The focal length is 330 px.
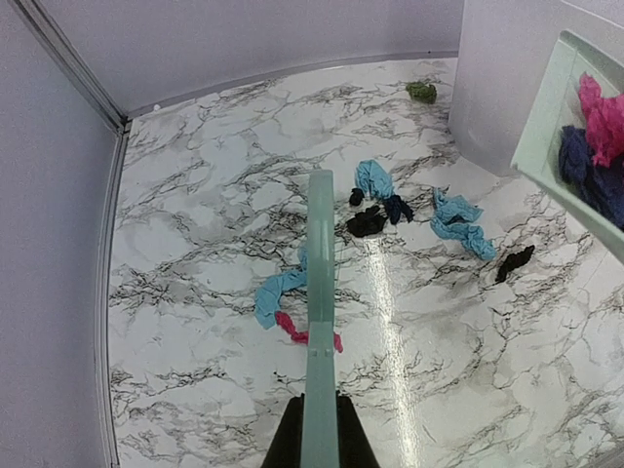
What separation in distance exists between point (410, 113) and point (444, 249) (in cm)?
22.7

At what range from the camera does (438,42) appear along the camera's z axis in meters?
0.529

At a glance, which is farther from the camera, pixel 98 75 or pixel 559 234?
pixel 98 75

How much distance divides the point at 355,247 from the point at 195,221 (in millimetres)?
227

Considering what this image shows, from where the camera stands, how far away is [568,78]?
5.68 inches

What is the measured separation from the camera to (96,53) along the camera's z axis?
0.427 metres

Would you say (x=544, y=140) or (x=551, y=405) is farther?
(x=551, y=405)

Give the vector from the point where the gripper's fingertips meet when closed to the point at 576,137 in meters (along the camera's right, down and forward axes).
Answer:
(0.132, -0.106, 0.035)

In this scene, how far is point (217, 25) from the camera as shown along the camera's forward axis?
45.1 cm

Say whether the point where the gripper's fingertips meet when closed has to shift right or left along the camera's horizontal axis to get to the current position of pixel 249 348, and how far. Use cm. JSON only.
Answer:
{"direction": "left", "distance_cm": 8.4}

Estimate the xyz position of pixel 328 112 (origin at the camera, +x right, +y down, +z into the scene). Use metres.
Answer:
(0.016, -0.202, 0.495)

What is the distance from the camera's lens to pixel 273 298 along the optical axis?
0.391 metres

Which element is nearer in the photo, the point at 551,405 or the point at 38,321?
the point at 551,405

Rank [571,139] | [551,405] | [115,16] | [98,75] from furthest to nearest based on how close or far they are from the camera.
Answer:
[98,75], [115,16], [551,405], [571,139]

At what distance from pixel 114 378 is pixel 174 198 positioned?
0.926ft

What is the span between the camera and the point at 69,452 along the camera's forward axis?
30.3 cm

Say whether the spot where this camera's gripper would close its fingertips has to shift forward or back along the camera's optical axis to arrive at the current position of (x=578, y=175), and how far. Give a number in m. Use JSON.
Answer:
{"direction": "forward", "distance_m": 0.026}

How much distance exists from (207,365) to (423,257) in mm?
301

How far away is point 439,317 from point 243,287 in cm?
24.3

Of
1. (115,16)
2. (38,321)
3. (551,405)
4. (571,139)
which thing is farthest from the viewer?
(115,16)

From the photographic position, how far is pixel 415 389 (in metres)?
0.340

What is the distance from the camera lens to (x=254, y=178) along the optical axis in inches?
18.16

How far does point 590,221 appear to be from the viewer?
11.1 cm

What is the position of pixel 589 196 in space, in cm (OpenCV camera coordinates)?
(12.5, -2.0, 11.5)

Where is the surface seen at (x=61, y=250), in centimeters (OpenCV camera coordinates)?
(-39.3, 1.5, 39.9)

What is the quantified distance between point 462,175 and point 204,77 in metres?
0.487

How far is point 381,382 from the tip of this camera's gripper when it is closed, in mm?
286
